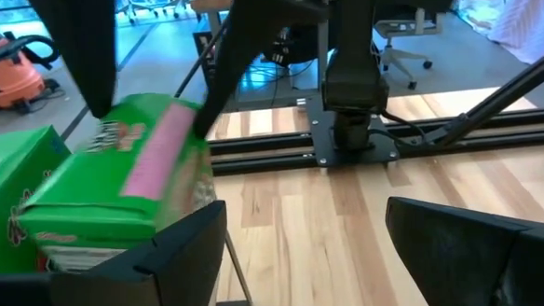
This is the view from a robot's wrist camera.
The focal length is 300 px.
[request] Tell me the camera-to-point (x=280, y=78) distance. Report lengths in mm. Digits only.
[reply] 2252
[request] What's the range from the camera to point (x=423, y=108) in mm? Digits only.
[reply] 579
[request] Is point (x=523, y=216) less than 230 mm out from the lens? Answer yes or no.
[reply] No.
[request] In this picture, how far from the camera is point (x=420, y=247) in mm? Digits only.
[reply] 83
